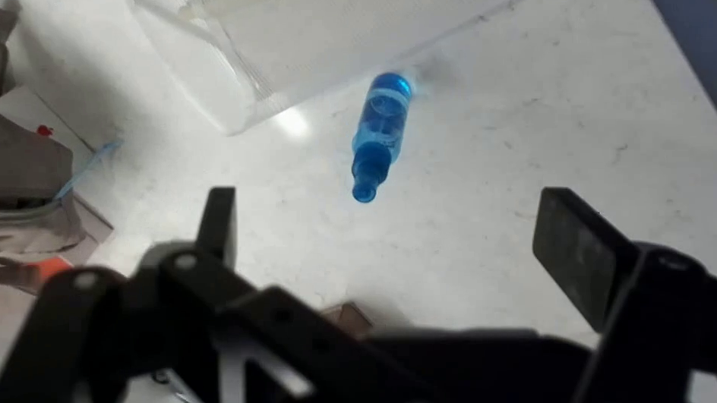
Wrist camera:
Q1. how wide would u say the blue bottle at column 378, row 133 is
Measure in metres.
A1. 0.031 m

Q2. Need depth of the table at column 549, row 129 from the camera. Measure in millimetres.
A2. 405 mm

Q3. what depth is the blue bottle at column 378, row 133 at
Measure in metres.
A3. 0.352 m

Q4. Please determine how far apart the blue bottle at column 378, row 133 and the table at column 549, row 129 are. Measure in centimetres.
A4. 14.4 cm

